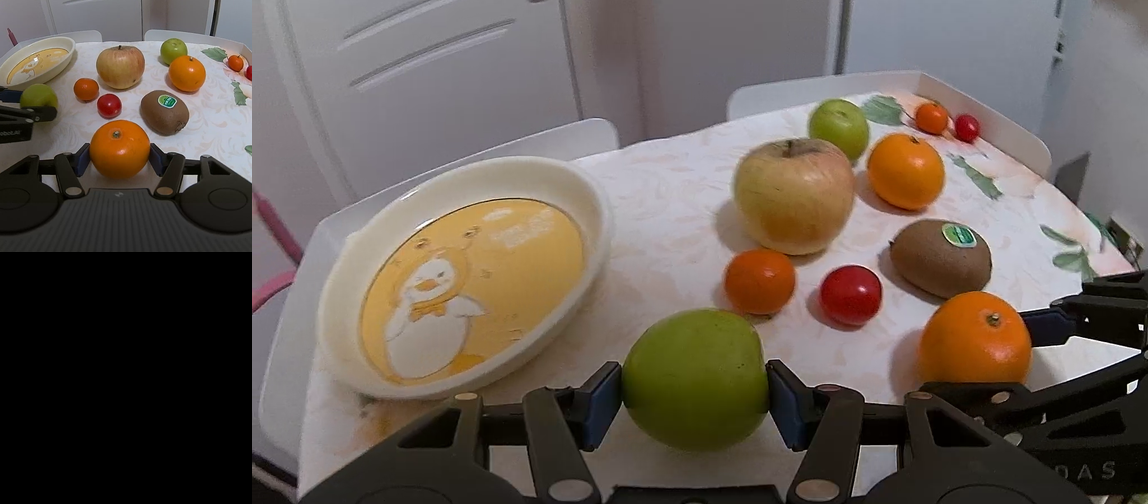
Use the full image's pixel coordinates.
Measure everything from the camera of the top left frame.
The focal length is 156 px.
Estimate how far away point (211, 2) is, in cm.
27.9
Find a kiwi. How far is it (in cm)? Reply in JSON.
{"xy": [164, 112], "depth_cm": 16.4}
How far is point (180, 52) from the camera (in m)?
0.245
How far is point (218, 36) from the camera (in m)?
0.347
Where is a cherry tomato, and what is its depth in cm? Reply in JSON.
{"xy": [109, 105], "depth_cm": 19.4}
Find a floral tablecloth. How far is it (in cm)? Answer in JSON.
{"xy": [210, 114], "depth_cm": 19.4}
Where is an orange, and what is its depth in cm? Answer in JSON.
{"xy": [119, 148], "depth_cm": 11.4}
